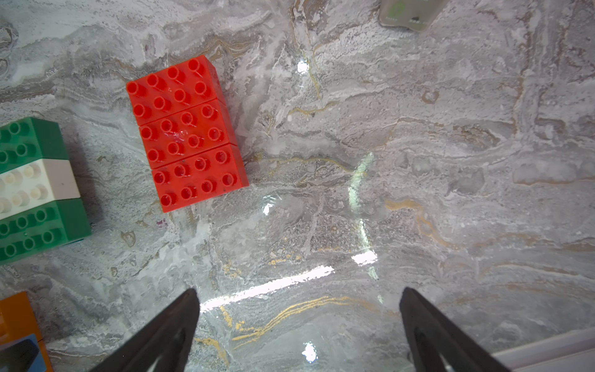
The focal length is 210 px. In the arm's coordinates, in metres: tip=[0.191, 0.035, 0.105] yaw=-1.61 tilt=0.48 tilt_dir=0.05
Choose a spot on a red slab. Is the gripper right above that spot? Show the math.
Red slab: pixel (184, 86)
Where the gripper would land: (303, 243)
Offset right in the picture ≈ -0.089 m
Offset up in the picture ≈ 0.118 m
Picture right, in the arm's axes = (cos(yaw), sin(yaw)) = (cos(-1.61), sin(-1.61)) = (-0.039, -0.999)
Picture up, in the arm's axes = (-sin(yaw), cos(yaw)) = (0.999, -0.039)
Move = offset right · picture right + offset up · picture up = -0.089 · (-0.039, -0.999) + 0.118 · (0.999, -0.039) = (0.121, 0.084) m
New position = tip + move = (0.191, 0.035) + (0.121, 0.084) = (0.312, 0.119) m
Length of the move = √(0.121² + 0.084²) = 0.147 m
Lined up (within 0.02 m)? 0.147 ≥ 0.02, so no
